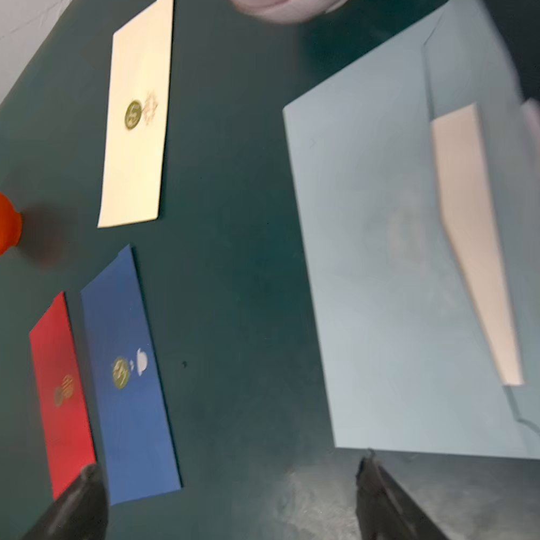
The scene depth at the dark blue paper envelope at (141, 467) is 33.3cm.
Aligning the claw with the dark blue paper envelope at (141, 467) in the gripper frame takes 7.7cm left and 20.4cm down.
